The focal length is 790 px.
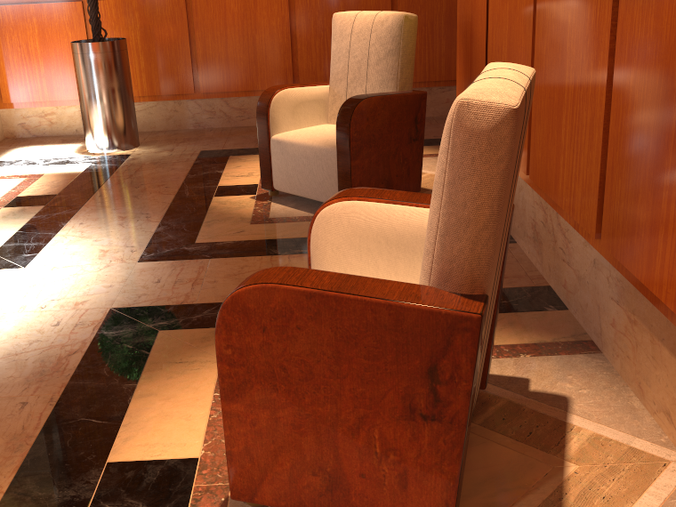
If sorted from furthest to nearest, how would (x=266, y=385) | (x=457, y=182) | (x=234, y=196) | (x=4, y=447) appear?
1. (x=234, y=196)
2. (x=4, y=447)
3. (x=266, y=385)
4. (x=457, y=182)

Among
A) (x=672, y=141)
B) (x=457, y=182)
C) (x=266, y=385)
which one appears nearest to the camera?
(x=457, y=182)

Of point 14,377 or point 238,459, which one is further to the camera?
point 14,377

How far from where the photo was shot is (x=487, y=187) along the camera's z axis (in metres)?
1.49

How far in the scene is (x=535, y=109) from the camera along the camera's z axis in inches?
118

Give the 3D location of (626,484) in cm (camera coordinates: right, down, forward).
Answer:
(69, 55, 190)

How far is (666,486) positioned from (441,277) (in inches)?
32.3

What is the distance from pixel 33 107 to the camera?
633 centimetres

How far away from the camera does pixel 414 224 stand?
2118 mm

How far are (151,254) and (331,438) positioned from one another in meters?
2.11

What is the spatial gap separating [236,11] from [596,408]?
15.7 feet

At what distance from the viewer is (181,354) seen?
8.62 feet

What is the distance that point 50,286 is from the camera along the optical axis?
3.25 meters

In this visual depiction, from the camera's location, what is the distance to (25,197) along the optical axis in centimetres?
464

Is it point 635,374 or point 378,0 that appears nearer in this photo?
point 635,374

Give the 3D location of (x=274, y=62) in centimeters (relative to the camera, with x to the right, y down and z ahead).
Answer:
(-51, -152, 627)

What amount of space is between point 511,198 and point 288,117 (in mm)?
2606

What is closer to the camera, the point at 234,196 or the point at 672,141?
the point at 672,141

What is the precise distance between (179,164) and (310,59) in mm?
1639

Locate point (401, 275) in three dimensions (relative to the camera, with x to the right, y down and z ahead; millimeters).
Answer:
(175, 60, 2183)

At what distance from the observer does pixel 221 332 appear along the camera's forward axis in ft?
5.49

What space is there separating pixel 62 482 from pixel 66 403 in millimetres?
409

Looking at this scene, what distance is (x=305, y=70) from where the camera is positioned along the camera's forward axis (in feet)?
20.7
